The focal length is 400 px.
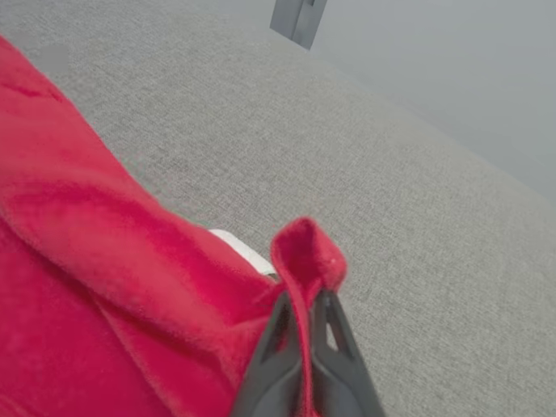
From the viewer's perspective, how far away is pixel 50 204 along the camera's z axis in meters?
0.13

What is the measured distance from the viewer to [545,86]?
0.50 m

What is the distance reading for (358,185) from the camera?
21.9 centimetres

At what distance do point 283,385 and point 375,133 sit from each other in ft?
0.76

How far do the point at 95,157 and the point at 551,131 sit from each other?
56.6 cm

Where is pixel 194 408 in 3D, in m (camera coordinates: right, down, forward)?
(-0.024, 0.056, 0.106)

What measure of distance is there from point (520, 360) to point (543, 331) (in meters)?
0.03

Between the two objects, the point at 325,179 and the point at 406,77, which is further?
the point at 406,77

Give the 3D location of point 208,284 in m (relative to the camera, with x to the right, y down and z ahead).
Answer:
(-0.022, 0.024, 0.122)

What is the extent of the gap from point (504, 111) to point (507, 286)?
0.42 metres

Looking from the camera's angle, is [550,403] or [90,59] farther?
[90,59]

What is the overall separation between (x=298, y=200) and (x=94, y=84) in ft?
0.37

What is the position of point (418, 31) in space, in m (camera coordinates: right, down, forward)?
(0.186, -0.233, 0.555)

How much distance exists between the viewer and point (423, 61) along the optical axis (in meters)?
0.57

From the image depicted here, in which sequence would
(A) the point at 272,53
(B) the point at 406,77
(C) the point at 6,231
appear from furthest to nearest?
(B) the point at 406,77 → (A) the point at 272,53 → (C) the point at 6,231

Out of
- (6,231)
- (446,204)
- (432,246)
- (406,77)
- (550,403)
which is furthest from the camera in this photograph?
(406,77)

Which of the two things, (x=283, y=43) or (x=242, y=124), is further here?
(x=283, y=43)

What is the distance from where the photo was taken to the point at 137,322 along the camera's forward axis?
117 mm

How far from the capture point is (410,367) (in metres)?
0.15

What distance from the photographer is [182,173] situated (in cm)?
18.1

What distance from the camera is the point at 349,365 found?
2.74 inches

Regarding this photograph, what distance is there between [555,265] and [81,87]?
282mm

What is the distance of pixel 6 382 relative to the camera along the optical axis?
10.2 centimetres
